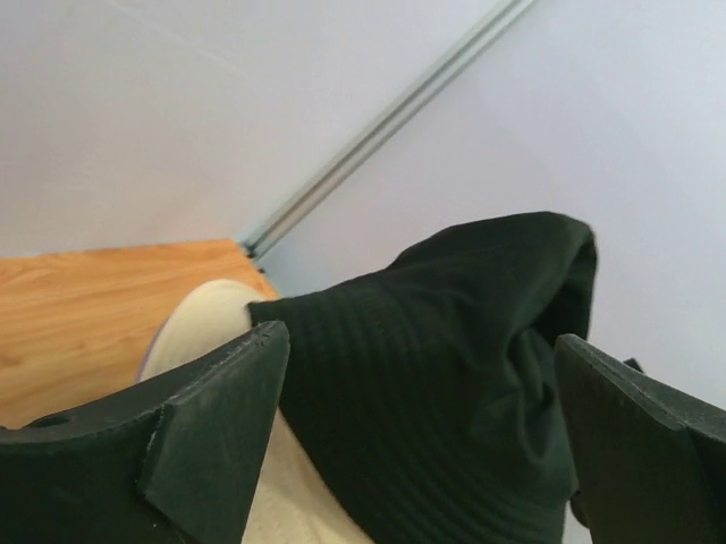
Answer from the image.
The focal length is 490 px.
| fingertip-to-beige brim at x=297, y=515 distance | 112 millimetres. |
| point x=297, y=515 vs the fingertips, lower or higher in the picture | Lower. |
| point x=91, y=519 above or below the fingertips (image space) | Below. |
